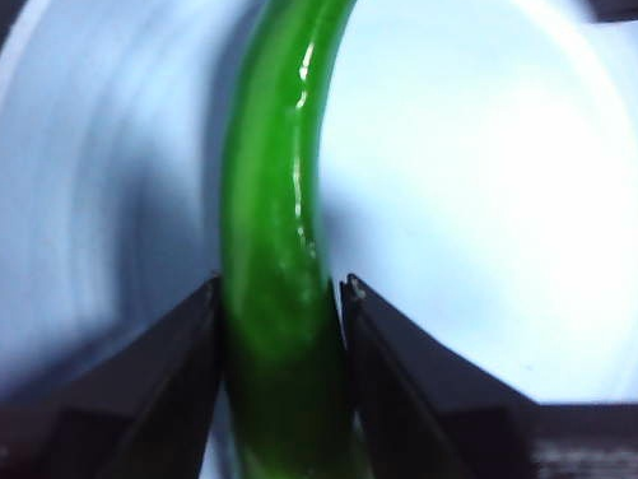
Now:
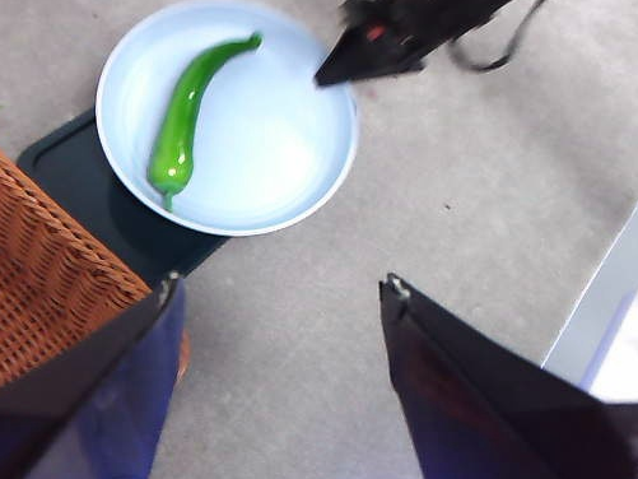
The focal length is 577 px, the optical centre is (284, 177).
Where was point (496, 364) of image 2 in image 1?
on the gripper
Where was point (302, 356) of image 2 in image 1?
hidden
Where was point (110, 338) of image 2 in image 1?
on the gripper
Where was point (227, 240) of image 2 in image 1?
hidden
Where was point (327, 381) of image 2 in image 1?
hidden
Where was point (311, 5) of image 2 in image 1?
out of view
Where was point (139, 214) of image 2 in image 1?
hidden
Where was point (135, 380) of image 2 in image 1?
on the gripper
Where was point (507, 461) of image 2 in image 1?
on the gripper
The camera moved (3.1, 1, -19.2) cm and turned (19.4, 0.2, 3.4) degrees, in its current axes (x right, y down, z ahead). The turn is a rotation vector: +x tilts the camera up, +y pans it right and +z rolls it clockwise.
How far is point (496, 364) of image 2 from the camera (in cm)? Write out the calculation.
In image 1: it moves with the camera, so can't triangulate
Depth by eye ~ 7.9 cm
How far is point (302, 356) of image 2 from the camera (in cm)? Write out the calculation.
In image 1: hidden, so can't triangulate
Depth by eye ~ 41.1 cm
